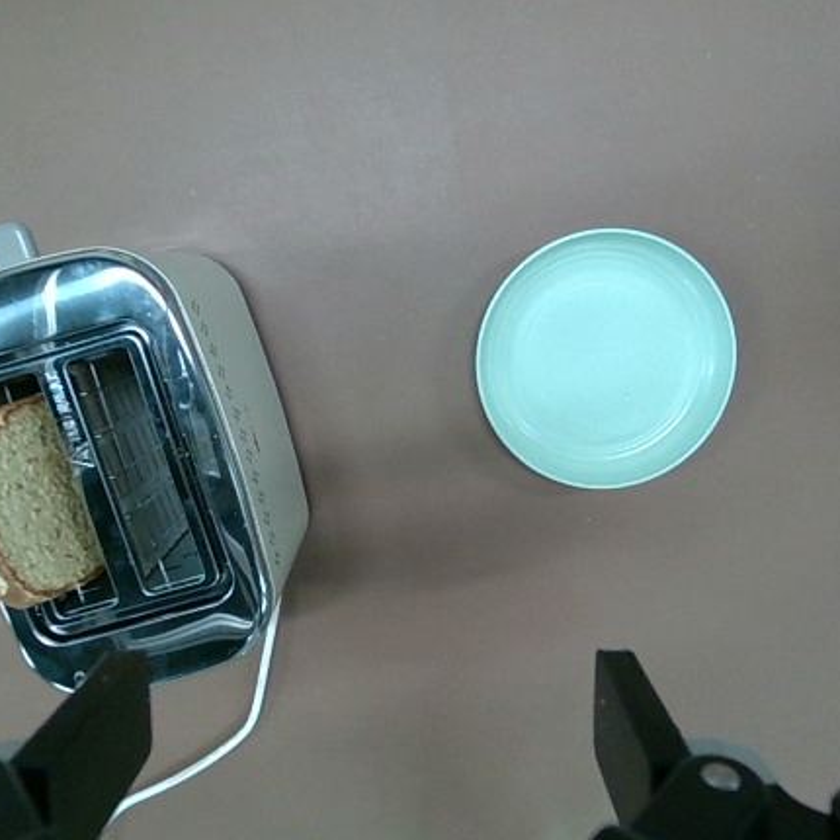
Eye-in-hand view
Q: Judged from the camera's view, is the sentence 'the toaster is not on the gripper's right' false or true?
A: true
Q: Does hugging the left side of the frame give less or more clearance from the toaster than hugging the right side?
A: less
